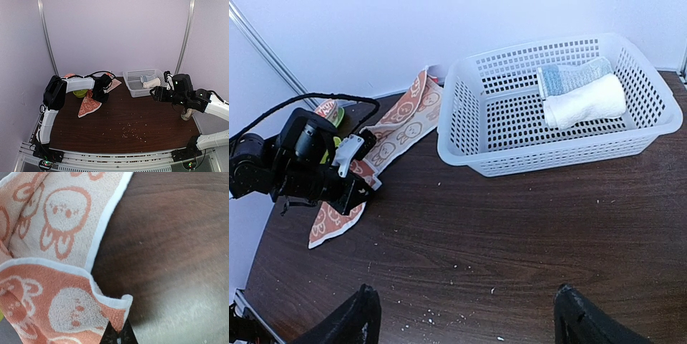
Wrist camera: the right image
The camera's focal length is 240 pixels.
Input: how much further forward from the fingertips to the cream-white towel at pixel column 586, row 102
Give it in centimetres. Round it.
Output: 28 centimetres
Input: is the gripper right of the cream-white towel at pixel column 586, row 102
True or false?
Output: false
